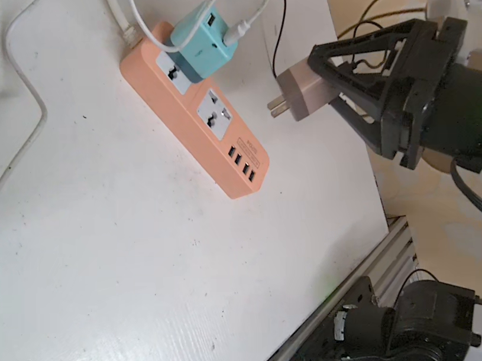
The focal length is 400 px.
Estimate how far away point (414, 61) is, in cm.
27.3
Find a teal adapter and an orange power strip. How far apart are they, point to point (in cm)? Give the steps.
Teal adapter: at (203, 54), depth ≈ 30.8 cm
Orange power strip: at (196, 111), depth ≈ 33.6 cm
Gap in the image plane ≈ 3.4 cm
Depth gap = 33.6 - 30.8 = 2.8 cm
Total distance = √(gap in the image plane² + depth gap²) = √(3.4² + 2.8²) = 4.4 cm
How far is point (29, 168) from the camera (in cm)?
26.2
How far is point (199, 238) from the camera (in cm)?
36.0
